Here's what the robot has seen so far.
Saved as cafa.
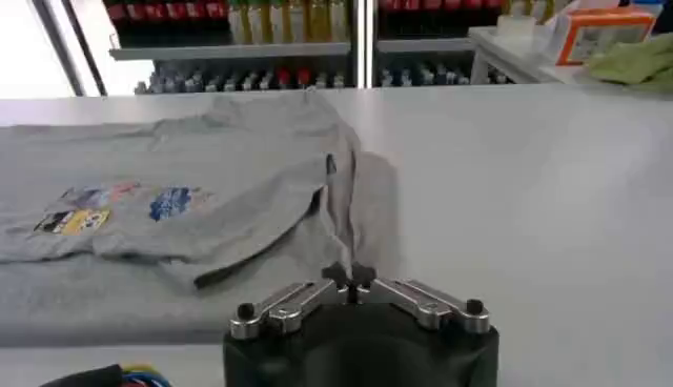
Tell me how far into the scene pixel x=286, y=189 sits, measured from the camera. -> about 0.331 metres
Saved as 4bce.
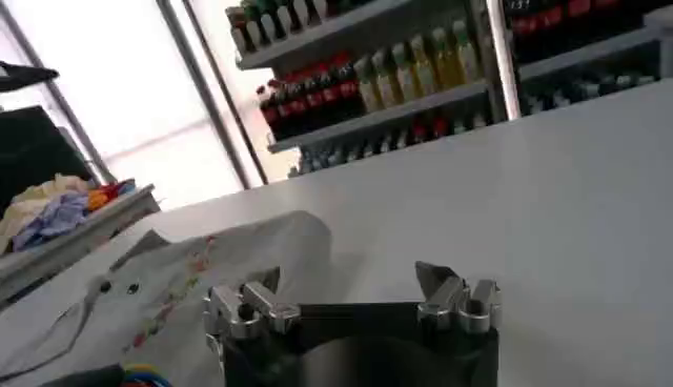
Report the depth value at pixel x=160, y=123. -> about 2.425 metres
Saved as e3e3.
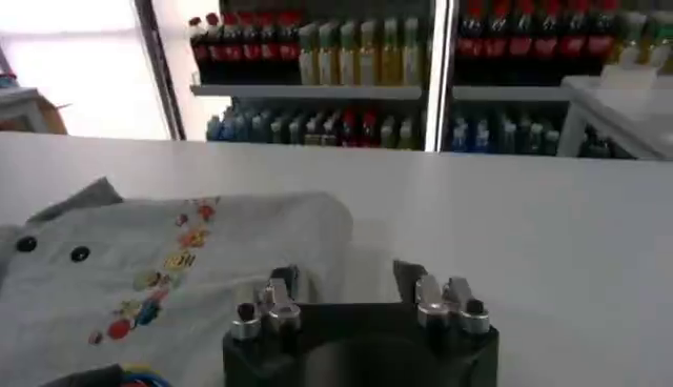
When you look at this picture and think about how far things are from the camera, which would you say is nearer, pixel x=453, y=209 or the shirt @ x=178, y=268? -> the shirt @ x=178, y=268
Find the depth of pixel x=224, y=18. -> about 1.329 metres
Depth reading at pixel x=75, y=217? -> about 0.348 metres
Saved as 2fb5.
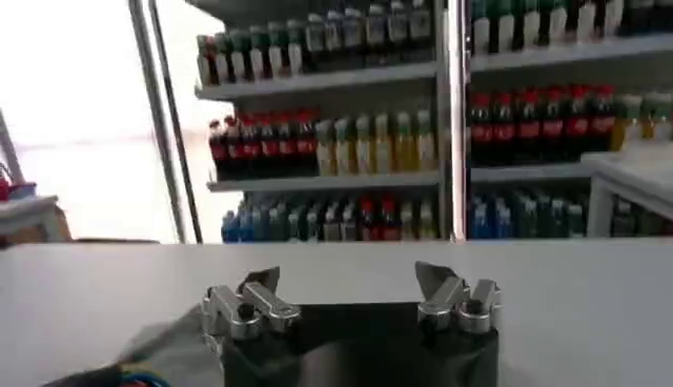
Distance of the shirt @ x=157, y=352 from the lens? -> about 0.285 metres
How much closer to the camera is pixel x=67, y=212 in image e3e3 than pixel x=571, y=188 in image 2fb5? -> 0.804 metres
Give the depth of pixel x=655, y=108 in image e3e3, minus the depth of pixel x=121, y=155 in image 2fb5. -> -1.562 metres
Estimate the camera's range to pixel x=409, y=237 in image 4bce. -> about 0.329 metres
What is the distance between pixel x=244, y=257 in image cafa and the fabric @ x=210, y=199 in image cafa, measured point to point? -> about 0.096 metres
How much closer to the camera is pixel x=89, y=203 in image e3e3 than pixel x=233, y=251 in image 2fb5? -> 0.097 metres
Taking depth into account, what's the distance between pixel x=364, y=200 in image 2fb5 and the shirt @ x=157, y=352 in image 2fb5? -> about 1.030 metres
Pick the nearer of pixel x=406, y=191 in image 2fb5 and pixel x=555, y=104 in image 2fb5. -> pixel x=555, y=104 in image 2fb5
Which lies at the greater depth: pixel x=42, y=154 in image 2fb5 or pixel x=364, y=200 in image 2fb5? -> pixel x=42, y=154 in image 2fb5
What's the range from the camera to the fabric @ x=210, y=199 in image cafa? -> about 0.331 metres
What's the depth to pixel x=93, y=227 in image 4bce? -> about 1.102 metres
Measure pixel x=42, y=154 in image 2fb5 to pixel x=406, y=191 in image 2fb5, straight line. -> about 2.505 metres
